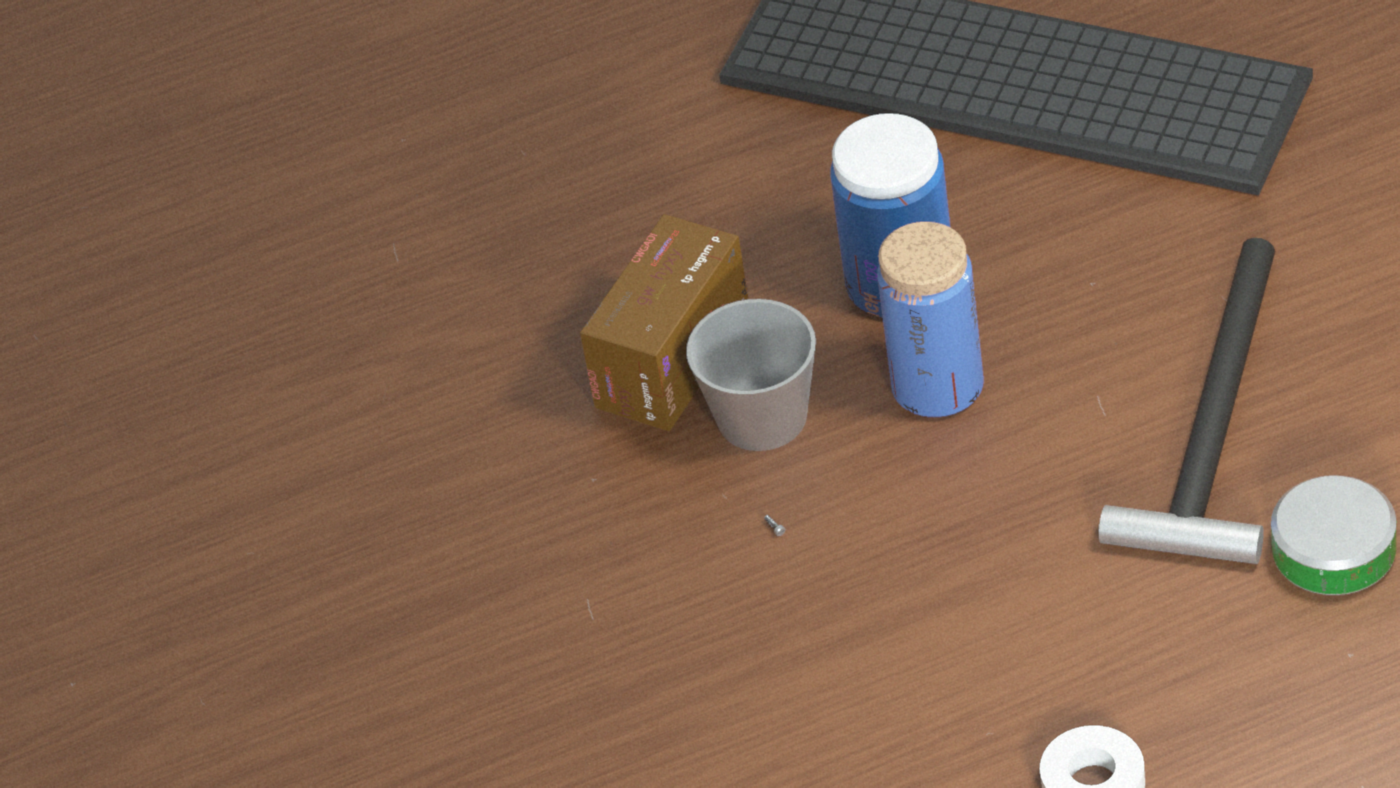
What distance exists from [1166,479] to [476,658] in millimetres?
500

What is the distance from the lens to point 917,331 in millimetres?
3307

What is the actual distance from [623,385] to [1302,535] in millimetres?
505

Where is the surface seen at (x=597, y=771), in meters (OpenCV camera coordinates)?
(-0.069, 0.256, 3.196)

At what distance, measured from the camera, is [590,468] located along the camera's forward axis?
11.102ft

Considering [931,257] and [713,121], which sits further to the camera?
[713,121]

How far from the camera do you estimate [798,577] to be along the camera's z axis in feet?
10.800

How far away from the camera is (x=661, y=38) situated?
368.0 cm

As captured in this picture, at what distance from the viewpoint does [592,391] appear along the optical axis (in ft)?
11.183

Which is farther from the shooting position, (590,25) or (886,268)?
(590,25)

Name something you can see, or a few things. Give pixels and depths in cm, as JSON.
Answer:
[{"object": "hammer", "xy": [1206, 439], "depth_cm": 330.0}]

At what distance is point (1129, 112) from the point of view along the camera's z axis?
11.615 ft

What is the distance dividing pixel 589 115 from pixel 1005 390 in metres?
0.444

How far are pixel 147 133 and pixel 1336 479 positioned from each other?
1003mm

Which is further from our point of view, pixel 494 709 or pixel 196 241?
pixel 196 241

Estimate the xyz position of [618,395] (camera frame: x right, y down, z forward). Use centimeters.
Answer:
(-5.9, 0.1, 339.6)

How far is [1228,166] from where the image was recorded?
349.4 centimetres

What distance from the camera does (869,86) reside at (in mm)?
3592
